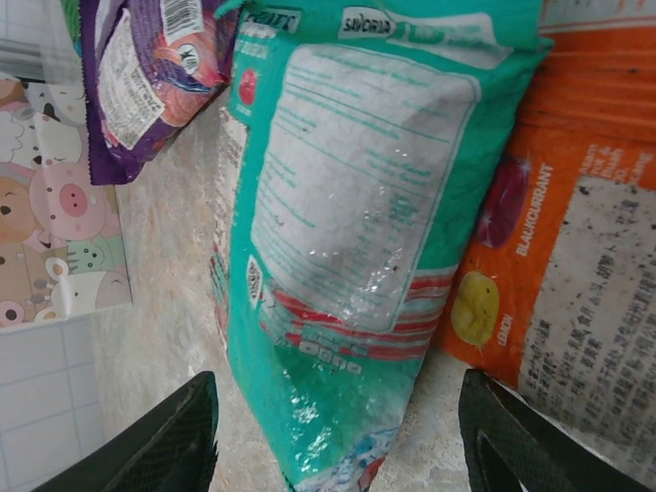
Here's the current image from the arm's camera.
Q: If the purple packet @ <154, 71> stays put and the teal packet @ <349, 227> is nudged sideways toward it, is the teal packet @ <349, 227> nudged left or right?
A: left
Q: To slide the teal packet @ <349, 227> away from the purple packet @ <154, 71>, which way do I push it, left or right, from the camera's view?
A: right
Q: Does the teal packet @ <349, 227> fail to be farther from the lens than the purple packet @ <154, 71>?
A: yes
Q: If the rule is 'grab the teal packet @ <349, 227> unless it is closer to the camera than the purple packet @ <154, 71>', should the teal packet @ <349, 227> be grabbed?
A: no
